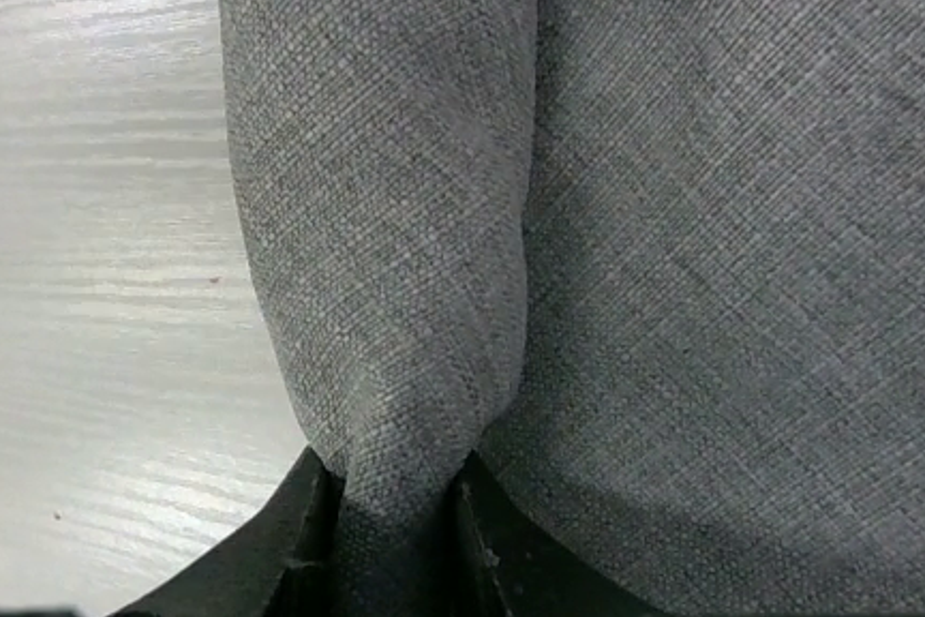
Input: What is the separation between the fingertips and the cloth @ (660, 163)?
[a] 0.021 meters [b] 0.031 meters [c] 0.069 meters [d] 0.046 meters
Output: [c] 0.069 meters
